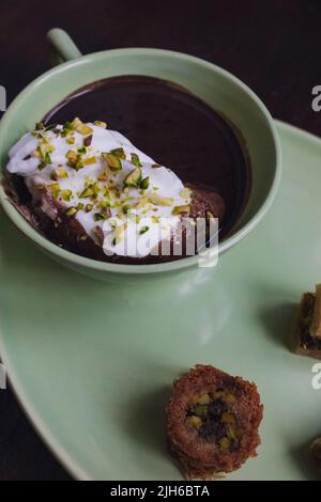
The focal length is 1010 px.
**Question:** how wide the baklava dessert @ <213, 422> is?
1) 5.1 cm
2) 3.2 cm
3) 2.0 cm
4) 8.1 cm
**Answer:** 2

